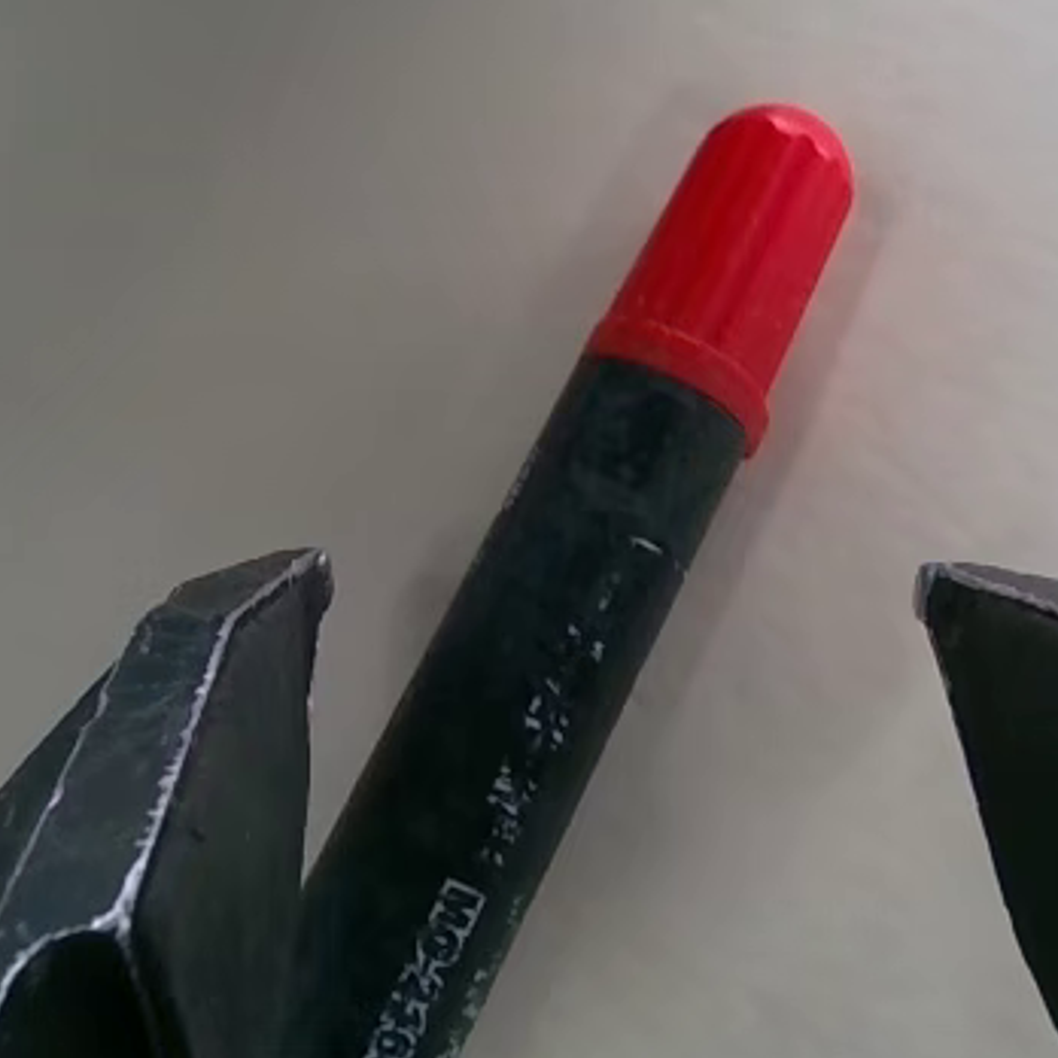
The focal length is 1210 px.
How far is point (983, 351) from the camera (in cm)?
12.8
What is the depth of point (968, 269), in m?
0.13
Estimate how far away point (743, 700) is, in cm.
12.0
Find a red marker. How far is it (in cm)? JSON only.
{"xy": [433, 864], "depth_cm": 10.5}
